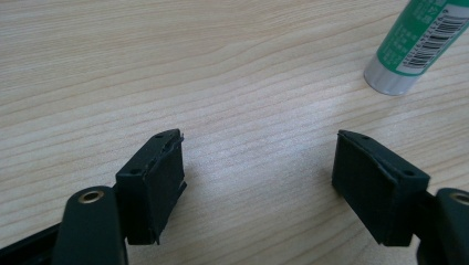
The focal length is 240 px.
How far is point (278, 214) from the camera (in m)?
0.098
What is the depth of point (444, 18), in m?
0.092
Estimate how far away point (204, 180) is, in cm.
10.6
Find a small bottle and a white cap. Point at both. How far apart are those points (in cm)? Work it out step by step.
Small bottle: pixel (431, 22), depth: about 9.5 cm
White cap: pixel (392, 84), depth: about 12.3 cm
Difference in the image plane: about 1.9 cm
Depth difference = 12.3 - 9.5 = 2.8 cm
Total distance = sqrt(difference in the image plane^2 + depth difference^2) = sqrt(1.9^2 + 2.8^2) = 3.4 cm
